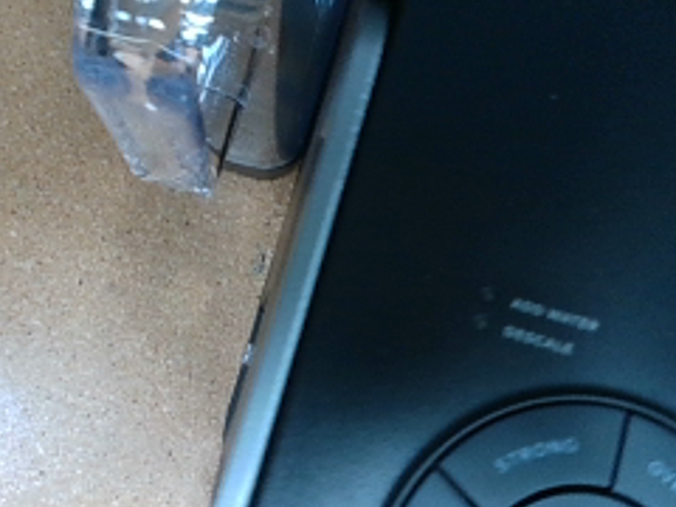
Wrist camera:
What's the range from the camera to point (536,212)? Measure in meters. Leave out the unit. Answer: 0.143
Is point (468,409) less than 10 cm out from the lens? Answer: No.
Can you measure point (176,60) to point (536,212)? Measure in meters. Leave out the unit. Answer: 0.084
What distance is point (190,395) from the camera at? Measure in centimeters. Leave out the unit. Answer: 42.8
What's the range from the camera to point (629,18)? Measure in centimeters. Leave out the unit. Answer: 14.9
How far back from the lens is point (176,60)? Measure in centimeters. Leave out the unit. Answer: 18.1
